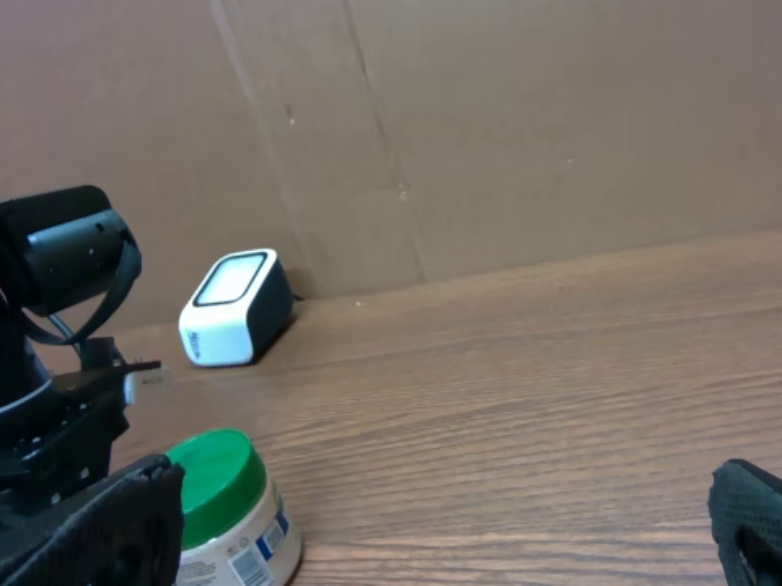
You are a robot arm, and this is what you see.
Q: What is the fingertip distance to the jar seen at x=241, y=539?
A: Distance is 9.2 inches.
